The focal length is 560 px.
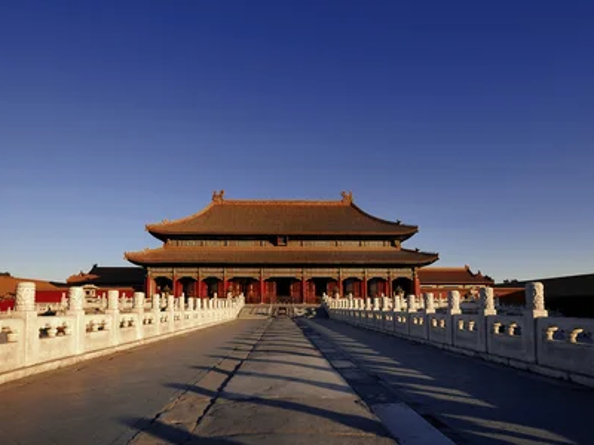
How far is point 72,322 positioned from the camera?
32.1 ft

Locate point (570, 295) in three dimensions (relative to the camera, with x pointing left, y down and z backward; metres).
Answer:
(-15.23, 4.09, -31.21)

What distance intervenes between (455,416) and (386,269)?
131ft

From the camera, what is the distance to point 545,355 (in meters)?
7.71

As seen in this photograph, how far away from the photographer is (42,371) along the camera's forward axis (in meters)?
8.16

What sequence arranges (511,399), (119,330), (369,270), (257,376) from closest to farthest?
(511,399) → (257,376) → (119,330) → (369,270)

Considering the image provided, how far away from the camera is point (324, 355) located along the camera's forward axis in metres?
10.6

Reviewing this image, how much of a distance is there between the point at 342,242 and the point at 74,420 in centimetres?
4223

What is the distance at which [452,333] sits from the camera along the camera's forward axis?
11.8 meters

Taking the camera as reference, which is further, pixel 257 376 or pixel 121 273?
pixel 121 273

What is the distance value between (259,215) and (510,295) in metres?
22.1

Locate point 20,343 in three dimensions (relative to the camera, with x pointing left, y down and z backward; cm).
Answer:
(388, 170, -772)

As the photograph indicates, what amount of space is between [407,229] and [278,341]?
33698 millimetres

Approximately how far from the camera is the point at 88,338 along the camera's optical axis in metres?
10.5

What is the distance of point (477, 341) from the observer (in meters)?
10.3

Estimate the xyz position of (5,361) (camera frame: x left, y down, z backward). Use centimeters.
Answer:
(386, 184, -729)

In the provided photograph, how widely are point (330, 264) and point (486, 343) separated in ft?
112

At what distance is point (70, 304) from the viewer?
10166 millimetres

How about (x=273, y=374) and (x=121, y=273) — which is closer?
(x=273, y=374)

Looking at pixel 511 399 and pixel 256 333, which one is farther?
pixel 256 333

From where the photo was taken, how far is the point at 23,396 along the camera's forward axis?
6011 millimetres

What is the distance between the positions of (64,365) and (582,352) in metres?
7.59

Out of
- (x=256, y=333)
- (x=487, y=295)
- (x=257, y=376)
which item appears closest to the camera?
(x=257, y=376)
